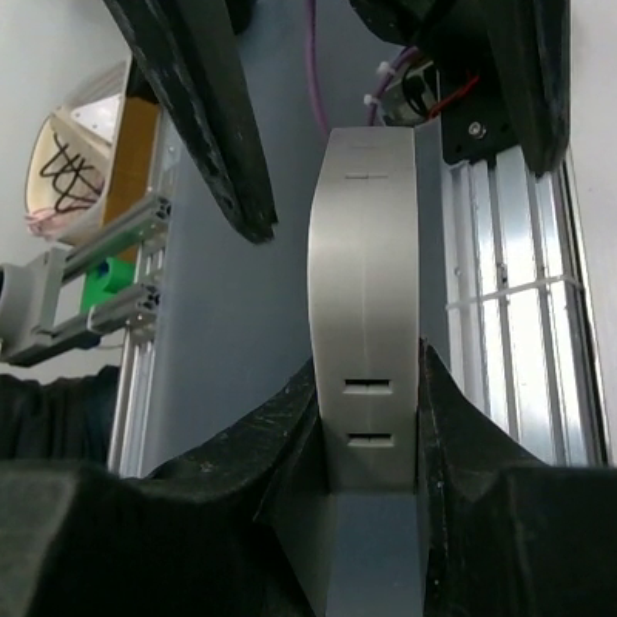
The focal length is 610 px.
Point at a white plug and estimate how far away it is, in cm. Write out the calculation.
Pixel: (366, 252)
Edge pixels: (309, 309), (418, 309)
Size in pixels = 418 - 309 = 109 px
True size ≈ 1.6 cm
Distance = focal length × true size / size in pixels = 610 × 1.6 / 109 = 9.0 cm
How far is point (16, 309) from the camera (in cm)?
85.9
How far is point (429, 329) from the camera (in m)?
0.434
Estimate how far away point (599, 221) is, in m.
0.373
